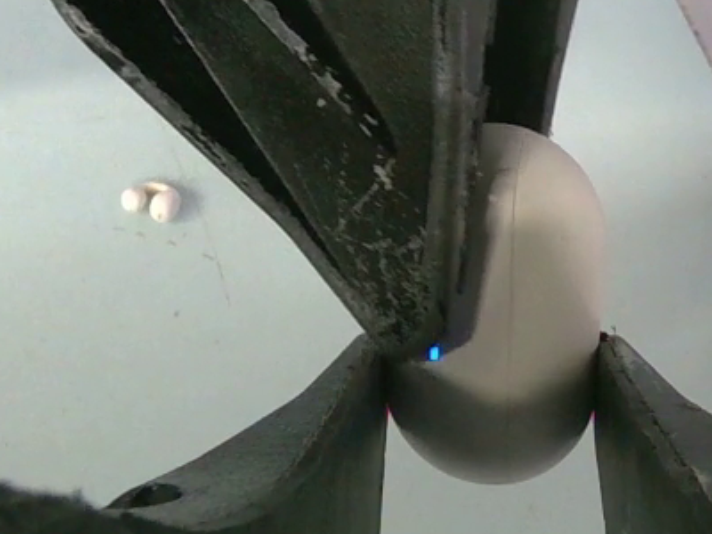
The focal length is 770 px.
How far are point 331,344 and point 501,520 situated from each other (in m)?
0.129

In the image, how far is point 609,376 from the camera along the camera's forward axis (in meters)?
0.122

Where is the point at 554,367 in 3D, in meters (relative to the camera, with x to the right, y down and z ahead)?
(0.034, 0.017, 0.127)

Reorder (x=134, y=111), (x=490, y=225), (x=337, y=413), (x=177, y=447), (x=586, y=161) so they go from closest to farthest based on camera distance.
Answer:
(x=337, y=413)
(x=490, y=225)
(x=177, y=447)
(x=134, y=111)
(x=586, y=161)

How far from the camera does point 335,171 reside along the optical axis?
115 mm

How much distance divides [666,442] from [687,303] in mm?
421

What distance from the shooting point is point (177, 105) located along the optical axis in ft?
0.380

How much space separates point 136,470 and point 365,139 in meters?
0.307

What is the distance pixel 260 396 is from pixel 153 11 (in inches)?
11.88

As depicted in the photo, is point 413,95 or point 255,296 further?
point 255,296

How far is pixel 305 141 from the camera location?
0.115 metres

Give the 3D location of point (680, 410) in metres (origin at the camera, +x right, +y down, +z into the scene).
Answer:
(0.044, 0.019, 0.097)

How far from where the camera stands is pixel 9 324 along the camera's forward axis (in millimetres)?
392

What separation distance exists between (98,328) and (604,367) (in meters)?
0.318

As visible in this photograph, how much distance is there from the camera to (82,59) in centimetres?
45.2

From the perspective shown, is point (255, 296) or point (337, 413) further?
point (255, 296)

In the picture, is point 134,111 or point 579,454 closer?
point 579,454

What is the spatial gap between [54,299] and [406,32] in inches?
13.33

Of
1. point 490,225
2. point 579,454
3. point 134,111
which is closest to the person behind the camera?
point 490,225

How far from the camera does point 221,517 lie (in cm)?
6.7

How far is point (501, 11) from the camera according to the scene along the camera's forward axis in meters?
0.134

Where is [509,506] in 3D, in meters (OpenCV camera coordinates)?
(0.082, 0.128, 0.400)

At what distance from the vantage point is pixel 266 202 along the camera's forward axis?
4.83 inches
